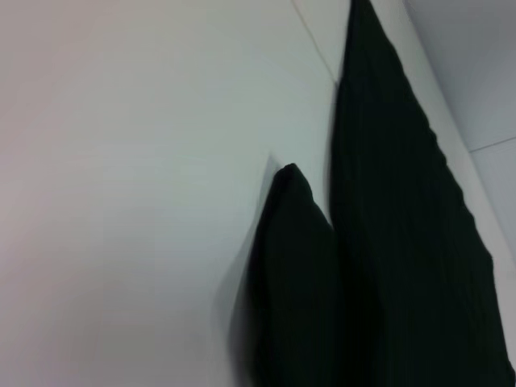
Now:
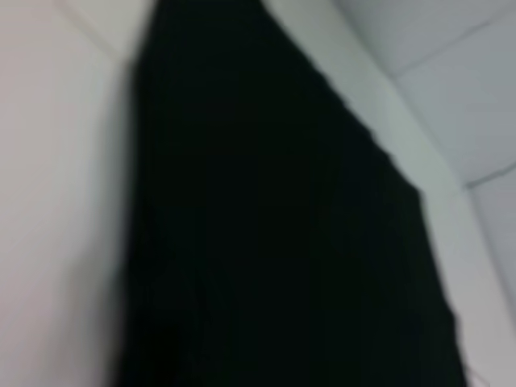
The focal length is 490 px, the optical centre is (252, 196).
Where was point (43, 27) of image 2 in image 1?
[327, 53]
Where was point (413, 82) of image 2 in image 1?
[514, 173]
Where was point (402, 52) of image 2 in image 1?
[512, 144]
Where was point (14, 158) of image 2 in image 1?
[316, 132]
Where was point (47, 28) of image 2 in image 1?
[328, 54]
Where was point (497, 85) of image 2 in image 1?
out of view
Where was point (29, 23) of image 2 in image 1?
[322, 49]
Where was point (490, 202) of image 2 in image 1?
out of view
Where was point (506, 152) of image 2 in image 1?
out of view
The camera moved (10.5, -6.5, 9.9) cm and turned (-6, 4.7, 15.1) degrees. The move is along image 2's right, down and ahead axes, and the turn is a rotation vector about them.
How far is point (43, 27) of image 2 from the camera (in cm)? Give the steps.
Match in image 1: (327, 53)
Lens distortion: small
Without the rotation = (327, 53) rotated by (6, -4.7, -15.1) degrees = (241, -13)
Shift in x = 241 - 43 = 198 px
Pixels from centre = 241 - 252 = -11 px
Depth = (focal length × move right - pixels from centre × move ahead) / shift = (490 × 10.5 - (-11) × 9.9) / 198 = (5145 - (-108.9)) / 198 = 5253.9 / 198 = 26.5 cm
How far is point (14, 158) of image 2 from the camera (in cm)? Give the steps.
Match in image 1: (316, 132)
Lens distortion: small
Without the rotation = (316, 132) rotated by (6, -4.7, -15.1) degrees = (251, 70)
Shift in x = 251 - 14 = 237 px
Pixels from centre = 251 - 252 = -1 px
Depth = (focal length × move right - pixels from centre × move ahead) / shift = (490 × 10.5 - (-1) × 9.9) / 237 = (5145 - (-9.9)) / 237 = 5154.9 / 237 = 21.8 cm
